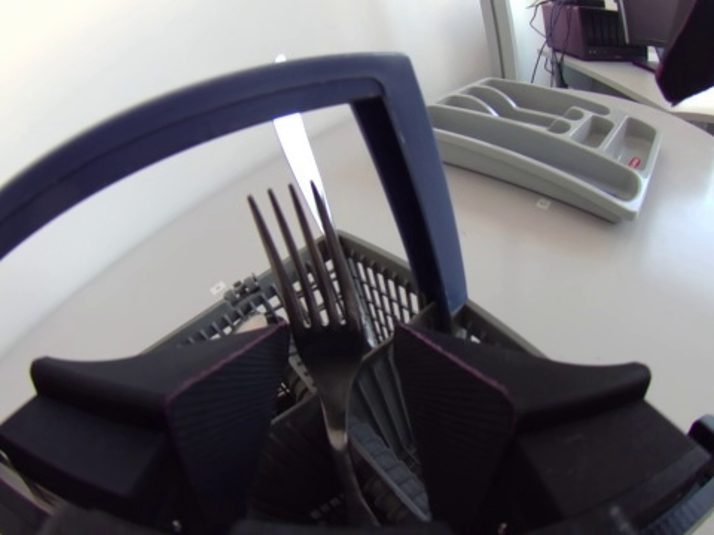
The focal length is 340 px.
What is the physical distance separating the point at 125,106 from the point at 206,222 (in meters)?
0.25

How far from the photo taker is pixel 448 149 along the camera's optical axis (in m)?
0.41

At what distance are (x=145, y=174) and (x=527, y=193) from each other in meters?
0.58

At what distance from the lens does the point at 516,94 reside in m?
0.52

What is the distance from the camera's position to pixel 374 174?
1.527 feet

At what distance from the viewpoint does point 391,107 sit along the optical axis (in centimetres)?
6.8

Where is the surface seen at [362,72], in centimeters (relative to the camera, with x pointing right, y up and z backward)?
(0.1, 3.9, -5.9)

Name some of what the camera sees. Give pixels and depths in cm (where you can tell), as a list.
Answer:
- upright fork (302,268)
- organizer (548,141): 35.1 cm

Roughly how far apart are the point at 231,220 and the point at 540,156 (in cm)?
44.3

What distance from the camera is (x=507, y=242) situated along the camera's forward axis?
301 mm

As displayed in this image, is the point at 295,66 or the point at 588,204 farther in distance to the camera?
the point at 588,204

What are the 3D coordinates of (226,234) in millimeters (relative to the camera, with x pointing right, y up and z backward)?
(-182, 45, -446)

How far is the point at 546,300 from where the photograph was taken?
0.794 feet

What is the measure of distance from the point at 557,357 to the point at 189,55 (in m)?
0.65

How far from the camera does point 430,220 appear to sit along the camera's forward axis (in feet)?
0.30

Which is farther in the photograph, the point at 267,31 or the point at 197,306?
the point at 267,31

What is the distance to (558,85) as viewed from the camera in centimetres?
99.5

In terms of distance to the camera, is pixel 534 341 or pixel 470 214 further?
pixel 470 214
